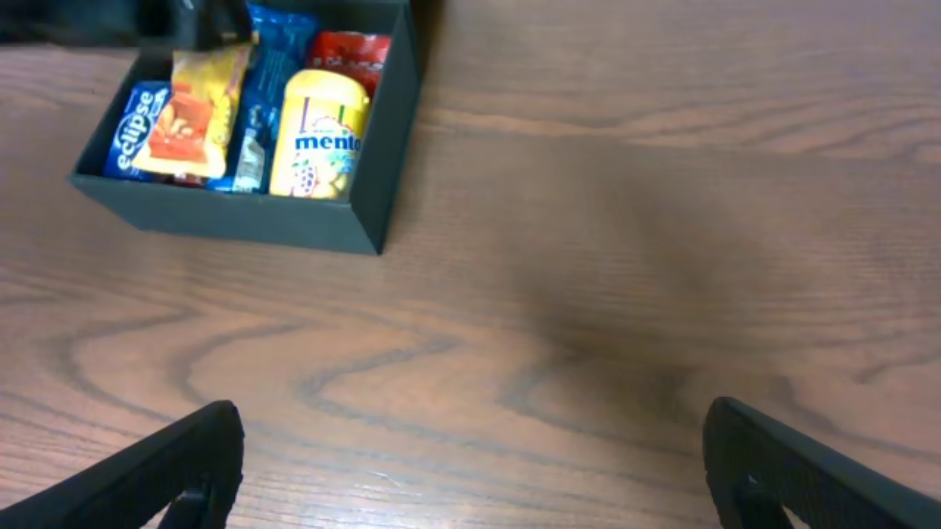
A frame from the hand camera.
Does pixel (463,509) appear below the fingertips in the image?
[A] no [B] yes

B

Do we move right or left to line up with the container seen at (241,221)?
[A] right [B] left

B

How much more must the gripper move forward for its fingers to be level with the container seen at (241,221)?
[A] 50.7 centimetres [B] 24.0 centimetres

B

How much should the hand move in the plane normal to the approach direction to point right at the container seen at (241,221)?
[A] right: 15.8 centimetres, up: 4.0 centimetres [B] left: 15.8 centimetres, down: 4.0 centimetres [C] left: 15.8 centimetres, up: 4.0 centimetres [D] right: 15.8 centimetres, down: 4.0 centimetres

B

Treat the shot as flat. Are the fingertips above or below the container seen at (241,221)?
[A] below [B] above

A

